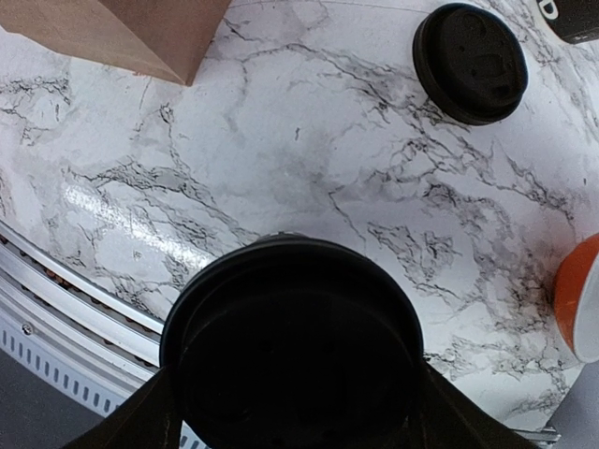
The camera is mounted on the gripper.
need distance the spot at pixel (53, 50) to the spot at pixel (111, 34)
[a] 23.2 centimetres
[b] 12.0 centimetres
[b] 12.0 centimetres
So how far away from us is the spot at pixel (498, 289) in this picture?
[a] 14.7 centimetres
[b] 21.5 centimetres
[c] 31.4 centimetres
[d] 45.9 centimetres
[b] 21.5 centimetres
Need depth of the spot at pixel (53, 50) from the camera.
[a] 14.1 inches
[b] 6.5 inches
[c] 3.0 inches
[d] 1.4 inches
[b] 6.5 inches
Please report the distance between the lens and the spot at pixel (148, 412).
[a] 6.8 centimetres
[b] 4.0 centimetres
[a] 6.8 centimetres
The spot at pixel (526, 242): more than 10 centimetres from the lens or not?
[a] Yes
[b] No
[a] Yes
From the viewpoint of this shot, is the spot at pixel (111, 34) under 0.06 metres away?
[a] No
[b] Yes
[a] No
